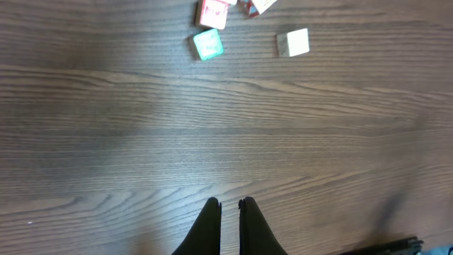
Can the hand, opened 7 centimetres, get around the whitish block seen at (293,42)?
yes
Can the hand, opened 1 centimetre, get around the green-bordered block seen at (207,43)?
no
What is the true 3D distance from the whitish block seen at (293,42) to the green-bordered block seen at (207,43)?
11.6 centimetres
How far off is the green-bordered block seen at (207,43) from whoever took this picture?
26.4 centimetres
